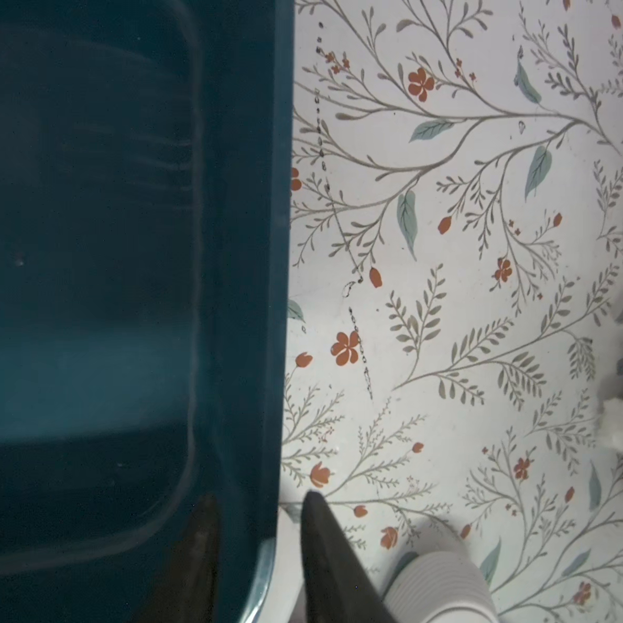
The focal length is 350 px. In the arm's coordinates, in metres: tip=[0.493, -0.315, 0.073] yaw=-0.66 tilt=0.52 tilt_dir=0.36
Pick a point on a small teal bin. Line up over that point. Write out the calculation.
Small teal bin: pixel (40, 155)
Spot straight below the gripper: (265, 510)
Error right in the picture ≈ -0.068 m
Error up in the picture ≈ 0.104 m
Picture right, in the arm's axes = (cos(yaw), sin(yaw)) = (cos(-0.66), sin(-0.66)) = (0.790, -0.613)
Picture up, in the arm's axes = (-sin(yaw), cos(yaw)) = (0.613, 0.790)
Move = error right × picture right + error up × picture up = -0.068 × (0.790, -0.613) + 0.104 × (0.613, 0.790) = (0.010, 0.124) m
New position = tip + move = (0.493, -0.315) + (0.010, 0.124) = (0.503, -0.191) m
Length of the move = √(0.010² + 0.124²) = 0.124 m
Lined up before the move (within 0.02 m)? 0.124 ≥ 0.02, so no
